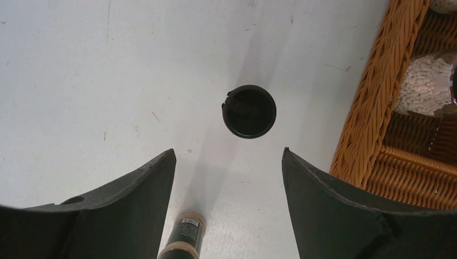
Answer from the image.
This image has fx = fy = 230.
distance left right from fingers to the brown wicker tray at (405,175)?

right by 0.212 m

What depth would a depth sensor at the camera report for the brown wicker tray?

roughly 0.276 m

